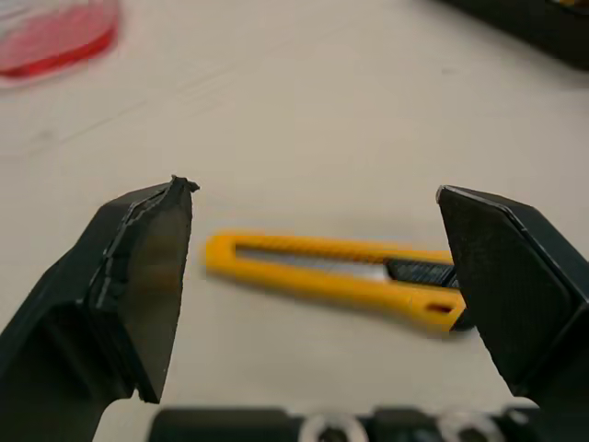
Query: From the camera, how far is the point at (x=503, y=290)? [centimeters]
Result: 7.0 centimeters
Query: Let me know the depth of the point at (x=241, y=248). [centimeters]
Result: 16.9 centimeters
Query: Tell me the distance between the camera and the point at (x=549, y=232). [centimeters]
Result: 6.6 centimeters
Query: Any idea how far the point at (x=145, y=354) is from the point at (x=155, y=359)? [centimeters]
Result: 0.5 centimeters
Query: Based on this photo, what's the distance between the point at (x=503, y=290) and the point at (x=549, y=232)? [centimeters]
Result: 1.4 centimeters
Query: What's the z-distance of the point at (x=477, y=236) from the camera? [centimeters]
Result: 8.1 centimeters
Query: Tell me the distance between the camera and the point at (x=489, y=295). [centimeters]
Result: 7.5 centimeters
